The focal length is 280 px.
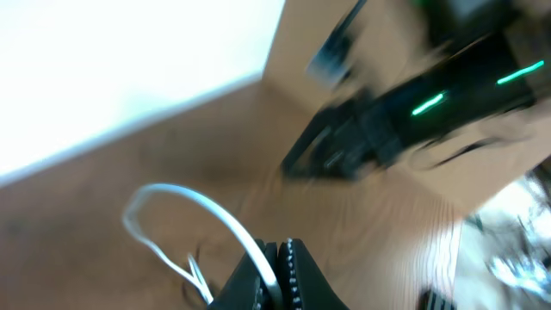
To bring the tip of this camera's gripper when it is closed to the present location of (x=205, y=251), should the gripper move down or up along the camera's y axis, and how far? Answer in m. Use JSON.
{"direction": "down", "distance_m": 0.140}

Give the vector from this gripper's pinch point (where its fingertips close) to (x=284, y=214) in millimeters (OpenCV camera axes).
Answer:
(16, 98, 524)

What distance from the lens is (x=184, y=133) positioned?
69.1 cm

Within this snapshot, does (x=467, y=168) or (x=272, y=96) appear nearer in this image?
(x=467, y=168)

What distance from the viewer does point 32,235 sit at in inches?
17.04

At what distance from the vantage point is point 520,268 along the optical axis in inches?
53.68

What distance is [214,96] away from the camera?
83.7 centimetres

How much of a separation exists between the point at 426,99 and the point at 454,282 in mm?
614

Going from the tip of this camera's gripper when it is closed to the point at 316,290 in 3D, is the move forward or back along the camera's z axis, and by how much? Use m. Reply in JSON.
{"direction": "back", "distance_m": 0.034}

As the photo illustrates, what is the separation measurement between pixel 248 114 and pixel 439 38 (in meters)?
0.662

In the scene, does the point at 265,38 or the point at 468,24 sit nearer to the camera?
the point at 468,24

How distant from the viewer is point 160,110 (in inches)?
28.18

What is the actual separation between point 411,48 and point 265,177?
502 millimetres

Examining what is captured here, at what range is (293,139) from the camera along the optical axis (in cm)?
81.5

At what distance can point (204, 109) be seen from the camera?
779 mm

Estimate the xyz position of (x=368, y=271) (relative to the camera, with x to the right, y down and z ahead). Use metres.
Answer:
(0.192, 0.245, 0.586)

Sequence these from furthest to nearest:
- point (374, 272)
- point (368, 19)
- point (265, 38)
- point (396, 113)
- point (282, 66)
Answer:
1. point (282, 66)
2. point (265, 38)
3. point (368, 19)
4. point (374, 272)
5. point (396, 113)

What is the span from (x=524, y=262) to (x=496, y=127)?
3.690ft

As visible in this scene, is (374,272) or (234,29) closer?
(374,272)

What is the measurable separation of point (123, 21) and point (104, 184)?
301 millimetres

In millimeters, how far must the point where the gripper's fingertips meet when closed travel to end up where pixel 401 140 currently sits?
177

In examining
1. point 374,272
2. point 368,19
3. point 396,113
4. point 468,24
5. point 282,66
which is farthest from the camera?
point 282,66

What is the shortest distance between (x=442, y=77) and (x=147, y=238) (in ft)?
1.617

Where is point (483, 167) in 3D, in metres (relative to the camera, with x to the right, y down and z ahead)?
(0.563, 0.033, 0.757)

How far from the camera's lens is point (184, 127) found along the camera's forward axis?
70.7cm

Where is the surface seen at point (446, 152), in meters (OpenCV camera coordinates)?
(0.483, -0.007, 0.796)

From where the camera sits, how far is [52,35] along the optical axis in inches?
16.43
